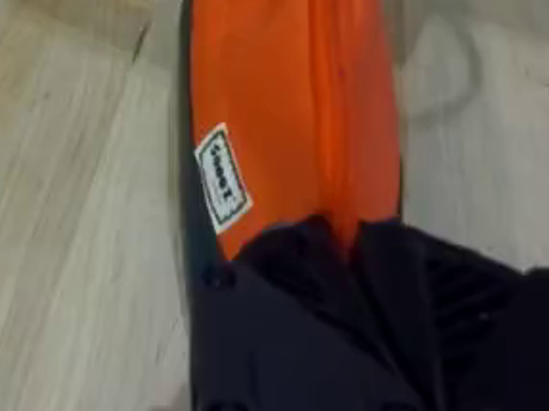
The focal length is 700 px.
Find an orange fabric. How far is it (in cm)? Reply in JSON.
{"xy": [289, 43], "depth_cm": 24.0}
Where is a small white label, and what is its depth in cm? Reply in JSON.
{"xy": [230, 201], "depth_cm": 24.3}
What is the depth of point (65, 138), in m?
0.314
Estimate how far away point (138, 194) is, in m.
0.297
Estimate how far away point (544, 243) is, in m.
0.296
